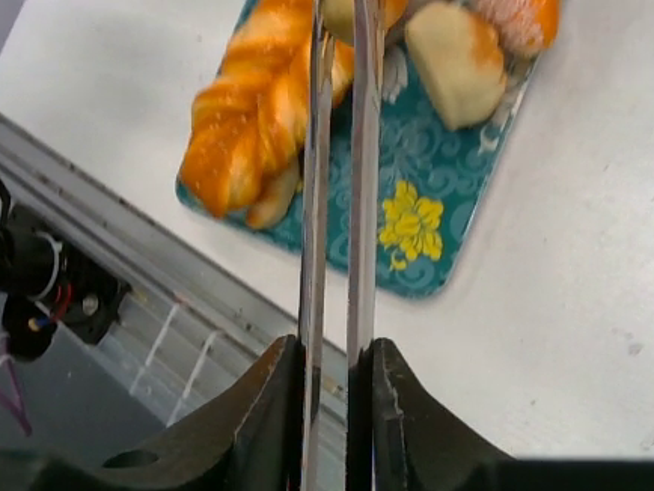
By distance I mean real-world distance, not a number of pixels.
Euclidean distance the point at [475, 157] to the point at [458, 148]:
14 mm
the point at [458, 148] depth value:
413 mm
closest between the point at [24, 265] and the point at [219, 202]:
The point at [219, 202]
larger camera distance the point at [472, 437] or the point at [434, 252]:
The point at [434, 252]
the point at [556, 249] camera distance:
368 mm
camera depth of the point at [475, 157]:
406 mm
